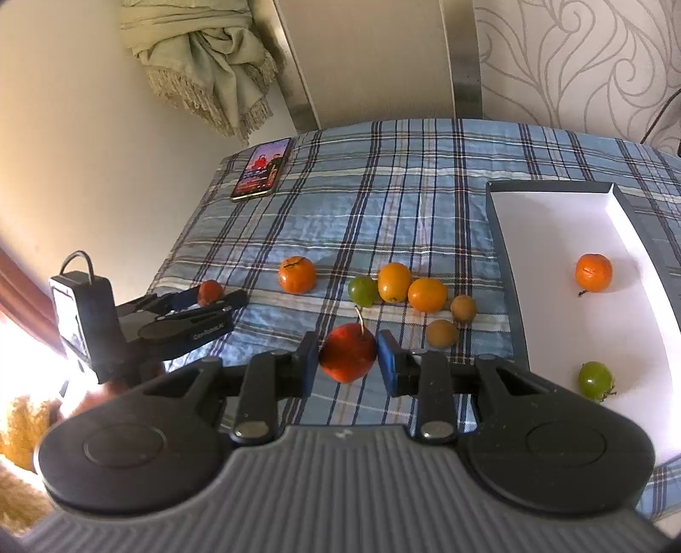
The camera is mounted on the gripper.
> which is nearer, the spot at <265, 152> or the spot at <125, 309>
spot at <125, 309>
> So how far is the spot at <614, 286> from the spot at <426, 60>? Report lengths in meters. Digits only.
0.458
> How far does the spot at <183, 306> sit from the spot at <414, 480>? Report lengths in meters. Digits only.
0.339
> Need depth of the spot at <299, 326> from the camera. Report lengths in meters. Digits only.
0.302
